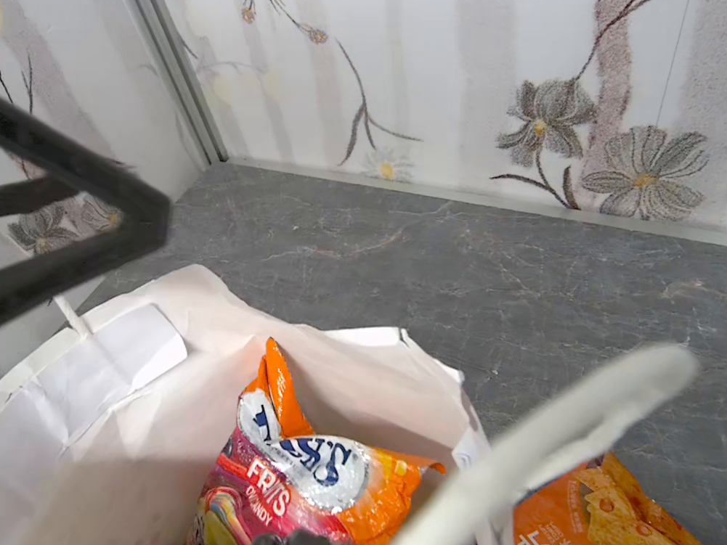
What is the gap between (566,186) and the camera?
1.943 ft

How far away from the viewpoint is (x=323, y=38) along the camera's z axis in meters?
0.599

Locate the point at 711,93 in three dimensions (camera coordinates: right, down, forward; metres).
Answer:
(0.289, -0.142, 0.480)

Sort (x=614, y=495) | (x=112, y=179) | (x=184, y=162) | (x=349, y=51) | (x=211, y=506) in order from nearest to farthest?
(x=112, y=179) → (x=211, y=506) → (x=614, y=495) → (x=349, y=51) → (x=184, y=162)

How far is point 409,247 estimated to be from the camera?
0.578 m

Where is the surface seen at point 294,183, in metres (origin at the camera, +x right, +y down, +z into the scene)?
(-0.102, -0.119, 0.703)

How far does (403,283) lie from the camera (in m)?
0.545

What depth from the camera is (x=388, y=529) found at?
21.0 centimetres

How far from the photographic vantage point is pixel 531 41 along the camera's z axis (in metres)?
0.511

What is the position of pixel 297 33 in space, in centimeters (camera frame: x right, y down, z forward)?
(-8.5, -27.7, 60.8)

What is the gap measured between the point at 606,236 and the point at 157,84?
2.013 ft

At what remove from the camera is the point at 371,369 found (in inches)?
8.60

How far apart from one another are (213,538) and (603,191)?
0.514 m

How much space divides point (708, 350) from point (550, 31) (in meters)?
0.292

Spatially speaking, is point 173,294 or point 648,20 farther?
point 648,20

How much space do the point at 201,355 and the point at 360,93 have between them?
46.2cm

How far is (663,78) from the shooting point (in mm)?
487

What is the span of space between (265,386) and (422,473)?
0.084 meters

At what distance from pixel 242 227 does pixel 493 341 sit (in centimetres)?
35.3

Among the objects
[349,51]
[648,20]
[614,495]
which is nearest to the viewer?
[614,495]

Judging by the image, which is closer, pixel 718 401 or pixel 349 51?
pixel 718 401

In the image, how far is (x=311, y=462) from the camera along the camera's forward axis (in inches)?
8.87

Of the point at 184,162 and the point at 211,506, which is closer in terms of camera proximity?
the point at 211,506
